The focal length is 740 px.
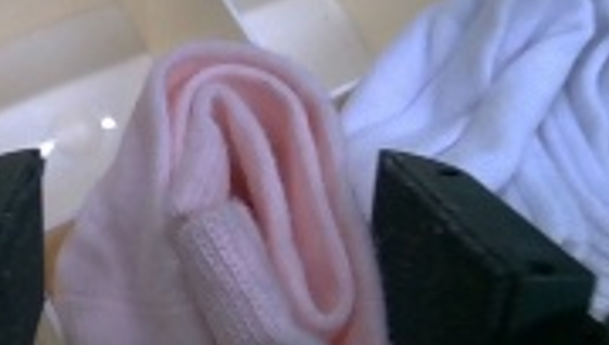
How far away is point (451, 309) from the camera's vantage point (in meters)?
0.083

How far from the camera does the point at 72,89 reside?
0.584 feet

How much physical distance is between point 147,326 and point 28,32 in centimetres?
10.4

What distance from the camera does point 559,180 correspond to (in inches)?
5.22

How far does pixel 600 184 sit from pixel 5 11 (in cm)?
13.0

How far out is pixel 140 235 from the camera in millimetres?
106

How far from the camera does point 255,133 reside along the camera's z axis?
0.109 meters

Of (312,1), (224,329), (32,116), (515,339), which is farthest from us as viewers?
(312,1)

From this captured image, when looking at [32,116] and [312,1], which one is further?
[312,1]

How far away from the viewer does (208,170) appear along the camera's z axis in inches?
4.08

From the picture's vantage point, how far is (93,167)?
17.2 cm

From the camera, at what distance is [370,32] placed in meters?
0.208

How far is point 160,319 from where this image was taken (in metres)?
0.104

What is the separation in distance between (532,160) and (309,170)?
43 mm

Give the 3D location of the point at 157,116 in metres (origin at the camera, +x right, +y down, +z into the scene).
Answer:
(-0.022, -0.008, 0.107)

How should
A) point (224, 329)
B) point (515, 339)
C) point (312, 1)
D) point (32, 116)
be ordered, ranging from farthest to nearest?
point (312, 1) → point (32, 116) → point (224, 329) → point (515, 339)

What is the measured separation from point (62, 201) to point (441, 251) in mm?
108

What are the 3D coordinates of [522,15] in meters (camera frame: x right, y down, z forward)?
(0.037, -0.027, 0.138)

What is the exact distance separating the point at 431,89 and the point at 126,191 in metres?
0.061

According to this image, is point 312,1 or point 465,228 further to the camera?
point 312,1

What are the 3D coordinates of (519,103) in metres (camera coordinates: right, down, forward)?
(0.035, -0.012, 0.135)

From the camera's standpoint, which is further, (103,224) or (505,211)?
(103,224)

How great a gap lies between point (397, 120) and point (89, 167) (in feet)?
0.246
